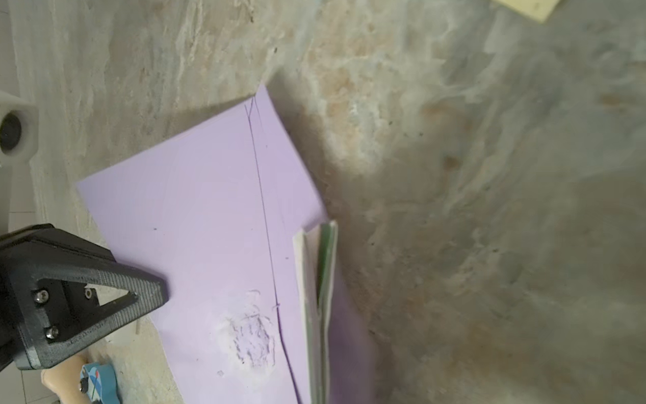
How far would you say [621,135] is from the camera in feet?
0.29

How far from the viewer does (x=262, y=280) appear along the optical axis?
0.17 m

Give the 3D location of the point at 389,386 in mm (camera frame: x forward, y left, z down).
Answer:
(127, -26, 69)

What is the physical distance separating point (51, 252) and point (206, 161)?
0.318 feet

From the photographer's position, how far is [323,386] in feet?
0.30

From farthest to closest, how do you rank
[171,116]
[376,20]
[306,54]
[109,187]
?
[171,116] → [109,187] → [306,54] → [376,20]

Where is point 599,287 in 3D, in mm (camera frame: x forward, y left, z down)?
(90, -71, 21)

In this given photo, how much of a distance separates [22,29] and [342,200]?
0.62 metres

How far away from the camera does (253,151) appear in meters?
0.17

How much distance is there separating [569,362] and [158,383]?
11.61 inches

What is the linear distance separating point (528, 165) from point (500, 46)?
32mm

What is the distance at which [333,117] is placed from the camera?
0.483 ft

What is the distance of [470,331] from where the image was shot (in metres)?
0.11

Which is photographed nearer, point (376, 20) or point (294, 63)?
point (376, 20)

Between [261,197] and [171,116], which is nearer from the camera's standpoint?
[261,197]

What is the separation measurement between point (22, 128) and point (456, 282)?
227 millimetres

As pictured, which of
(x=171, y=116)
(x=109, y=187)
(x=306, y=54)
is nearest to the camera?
(x=306, y=54)

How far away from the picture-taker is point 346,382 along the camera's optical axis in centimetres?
14.0

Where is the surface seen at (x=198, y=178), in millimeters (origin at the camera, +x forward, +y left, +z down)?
(182, 66, -10)

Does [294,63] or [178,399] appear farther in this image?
[178,399]

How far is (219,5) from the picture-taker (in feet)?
0.65

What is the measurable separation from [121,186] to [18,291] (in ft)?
0.24

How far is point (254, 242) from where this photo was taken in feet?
0.55
